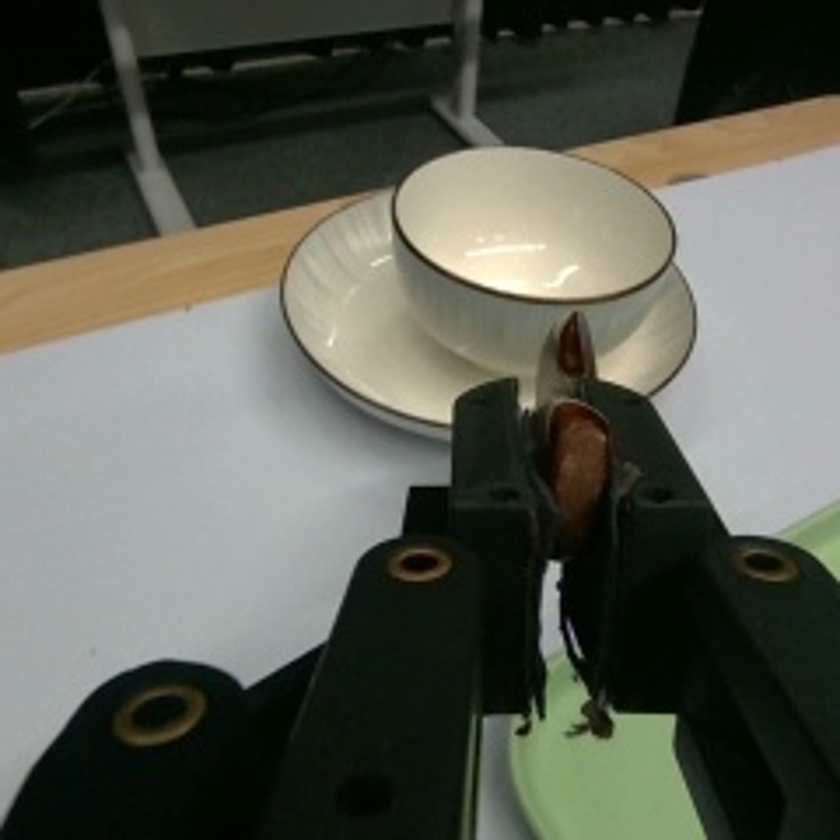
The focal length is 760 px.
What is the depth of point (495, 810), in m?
0.21
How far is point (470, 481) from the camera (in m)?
0.09
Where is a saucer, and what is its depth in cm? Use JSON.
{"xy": [390, 369], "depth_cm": 33.1}
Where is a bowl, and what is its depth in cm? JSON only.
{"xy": [533, 236], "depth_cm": 34.4}
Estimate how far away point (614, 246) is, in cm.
32.8
